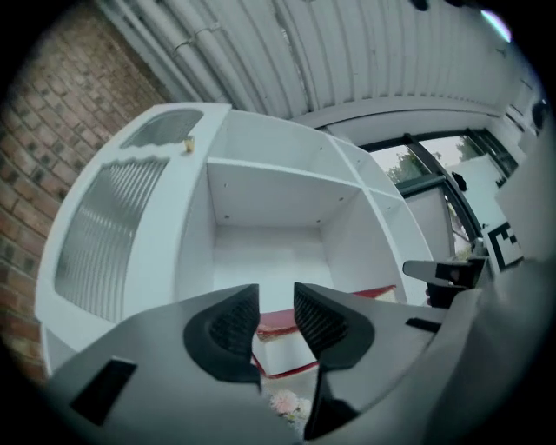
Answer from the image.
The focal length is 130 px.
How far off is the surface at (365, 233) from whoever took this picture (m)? Estimated at 0.336 m.
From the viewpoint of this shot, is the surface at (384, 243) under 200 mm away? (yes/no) no
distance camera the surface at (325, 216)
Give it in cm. It's about 47.4 cm away.
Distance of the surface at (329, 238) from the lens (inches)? Roughly 19.3 in.
